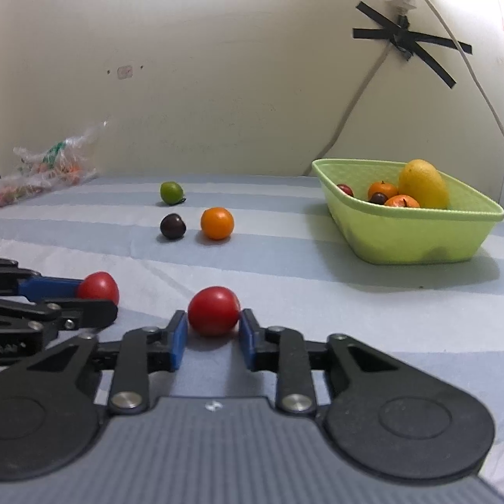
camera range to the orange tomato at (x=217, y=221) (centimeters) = 25.6
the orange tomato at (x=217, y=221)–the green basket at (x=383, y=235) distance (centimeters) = 13.9
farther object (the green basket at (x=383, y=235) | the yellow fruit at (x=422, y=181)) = yellow fruit
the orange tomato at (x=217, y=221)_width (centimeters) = 3.0
